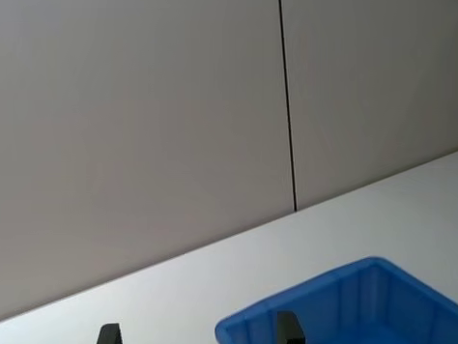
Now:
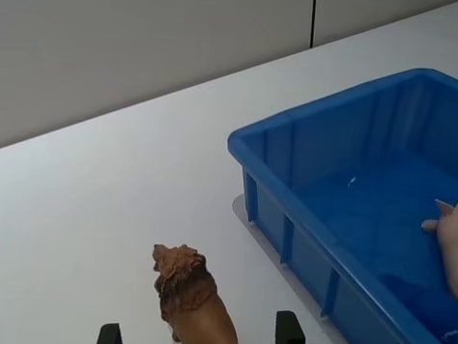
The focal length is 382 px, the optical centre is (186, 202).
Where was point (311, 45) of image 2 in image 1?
[295, 209]
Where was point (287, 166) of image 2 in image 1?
out of view
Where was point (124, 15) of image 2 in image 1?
[134, 201]
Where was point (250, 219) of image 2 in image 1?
out of view
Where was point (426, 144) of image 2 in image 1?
[391, 319]
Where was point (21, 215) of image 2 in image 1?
out of view
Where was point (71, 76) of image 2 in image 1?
[88, 250]
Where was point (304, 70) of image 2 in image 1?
[289, 235]
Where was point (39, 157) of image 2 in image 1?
[57, 323]
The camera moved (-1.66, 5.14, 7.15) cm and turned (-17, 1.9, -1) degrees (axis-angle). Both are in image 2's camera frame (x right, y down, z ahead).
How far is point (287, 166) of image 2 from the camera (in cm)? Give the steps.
Match in image 1: out of view, so can't triangulate
Estimated depth ≈ 29.3 cm
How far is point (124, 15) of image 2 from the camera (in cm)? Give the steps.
Match in image 1: (134, 201)
Lens distortion: small
Corrected for the turn = (134, 201) rotated by (17, -1.9, 1) degrees = (119, 83)
Disparity in y = 83 - 15 = 68 px
Pixels from centre = 83 - 202 = -119 px
Depth = (focal length * move down - pixels from centre * move ahead) / disparity = (382 * 5.14 - (-119) * 7.15) / 68 = (1963.48 - (-850.85)) / 68 = 2814.33 / 68 = 41.4 cm
